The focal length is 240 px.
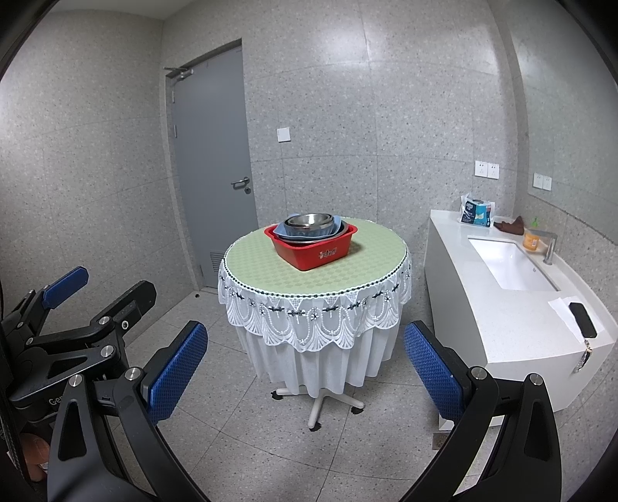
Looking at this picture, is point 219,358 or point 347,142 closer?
point 347,142

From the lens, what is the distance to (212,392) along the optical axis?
123.6 centimetres

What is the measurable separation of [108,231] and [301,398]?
5.930 ft

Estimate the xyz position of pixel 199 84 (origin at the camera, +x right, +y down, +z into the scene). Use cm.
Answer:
(-82.4, -134.7, 137.3)

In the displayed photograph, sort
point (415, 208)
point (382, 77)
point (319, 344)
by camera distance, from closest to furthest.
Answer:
point (319, 344) < point (382, 77) < point (415, 208)

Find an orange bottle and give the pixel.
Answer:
(533, 239)

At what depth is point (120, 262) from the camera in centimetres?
149.5

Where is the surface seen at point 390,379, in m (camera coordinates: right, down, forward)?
(0.534, 0.763, 1.264)

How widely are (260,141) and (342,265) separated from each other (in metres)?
1.160

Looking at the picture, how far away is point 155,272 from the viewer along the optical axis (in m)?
1.847

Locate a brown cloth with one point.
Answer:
(513, 227)

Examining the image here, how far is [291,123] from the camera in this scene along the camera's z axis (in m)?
1.282

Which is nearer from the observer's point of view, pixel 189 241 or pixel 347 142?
pixel 347 142

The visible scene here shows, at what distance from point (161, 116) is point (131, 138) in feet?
1.222

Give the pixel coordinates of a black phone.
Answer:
(583,324)

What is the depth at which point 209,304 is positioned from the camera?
2.046 meters

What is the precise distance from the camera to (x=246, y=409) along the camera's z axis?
114.5cm

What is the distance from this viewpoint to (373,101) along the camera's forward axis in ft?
3.495

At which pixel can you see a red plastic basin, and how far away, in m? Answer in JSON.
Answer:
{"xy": [313, 251], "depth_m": 0.577}

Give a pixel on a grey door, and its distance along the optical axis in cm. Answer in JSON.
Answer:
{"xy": [217, 173], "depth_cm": 168.4}

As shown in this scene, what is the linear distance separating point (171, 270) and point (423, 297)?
7.152 ft

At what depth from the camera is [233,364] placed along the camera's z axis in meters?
1.452

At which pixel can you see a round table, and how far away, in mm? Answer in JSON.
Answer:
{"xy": [367, 266], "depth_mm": 606}
